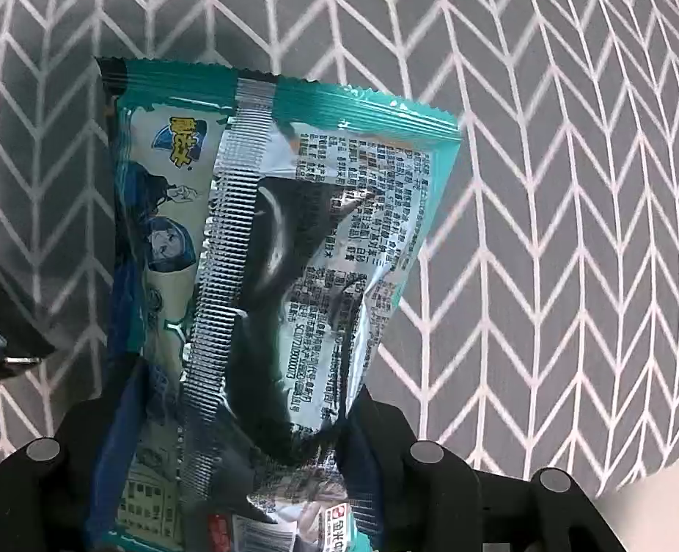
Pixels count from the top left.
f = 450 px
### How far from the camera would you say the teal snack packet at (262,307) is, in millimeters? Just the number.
105

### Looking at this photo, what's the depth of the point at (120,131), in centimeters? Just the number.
10.1

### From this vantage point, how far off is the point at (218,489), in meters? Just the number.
0.108

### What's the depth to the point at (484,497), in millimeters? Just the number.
77

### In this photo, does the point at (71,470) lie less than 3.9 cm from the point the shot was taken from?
No

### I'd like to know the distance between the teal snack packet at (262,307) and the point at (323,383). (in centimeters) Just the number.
2.4

